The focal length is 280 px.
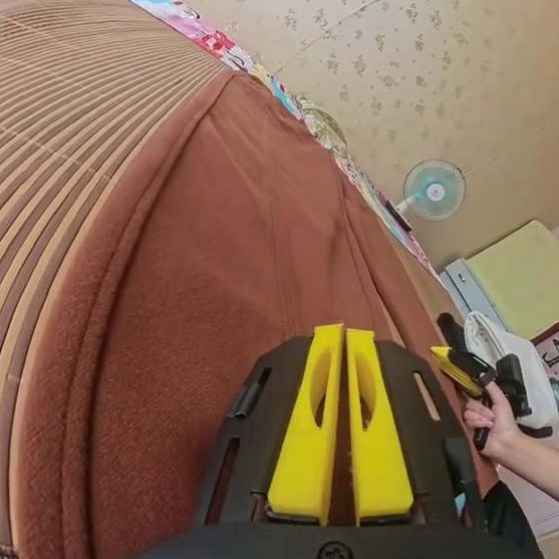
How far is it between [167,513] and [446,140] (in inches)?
99.67

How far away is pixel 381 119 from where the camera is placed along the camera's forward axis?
1.800m

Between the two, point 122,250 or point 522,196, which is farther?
point 522,196

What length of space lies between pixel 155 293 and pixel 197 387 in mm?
56

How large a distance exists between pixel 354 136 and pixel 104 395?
2.184 m

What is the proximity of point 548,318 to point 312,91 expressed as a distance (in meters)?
2.863

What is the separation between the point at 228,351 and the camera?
0.162 meters

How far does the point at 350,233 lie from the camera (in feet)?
1.636

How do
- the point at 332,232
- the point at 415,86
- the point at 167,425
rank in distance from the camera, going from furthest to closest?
the point at 415,86
the point at 332,232
the point at 167,425

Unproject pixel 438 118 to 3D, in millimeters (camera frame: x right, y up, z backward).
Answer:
(1085, 1269, -1748)

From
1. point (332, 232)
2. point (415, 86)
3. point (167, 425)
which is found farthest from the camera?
point (415, 86)

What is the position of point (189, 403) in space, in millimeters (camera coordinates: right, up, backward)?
(-45, -56, -123)

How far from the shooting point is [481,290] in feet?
8.030

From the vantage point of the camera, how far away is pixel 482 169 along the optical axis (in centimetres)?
201.4

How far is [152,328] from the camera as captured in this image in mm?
136

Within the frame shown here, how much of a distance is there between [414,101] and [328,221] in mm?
1894

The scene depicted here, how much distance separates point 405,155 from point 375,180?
316 millimetres

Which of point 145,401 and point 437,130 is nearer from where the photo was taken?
point 145,401

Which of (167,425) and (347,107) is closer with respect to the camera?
(167,425)

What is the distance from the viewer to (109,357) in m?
0.111

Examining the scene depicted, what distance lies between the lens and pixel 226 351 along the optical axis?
0.161 metres

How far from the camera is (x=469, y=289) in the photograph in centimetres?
255.1

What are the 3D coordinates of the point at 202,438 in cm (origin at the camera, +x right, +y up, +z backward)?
(-3.9, -6.9, -11.6)
